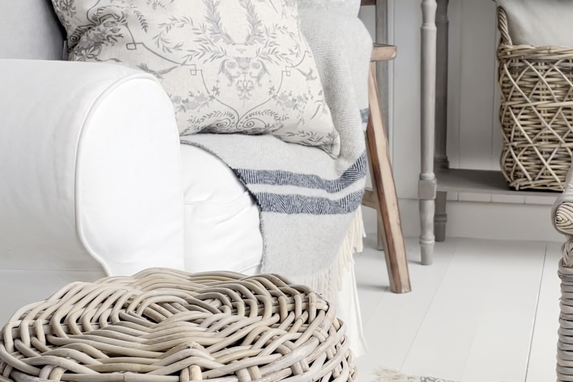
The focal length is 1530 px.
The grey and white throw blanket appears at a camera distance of 2.4 m.
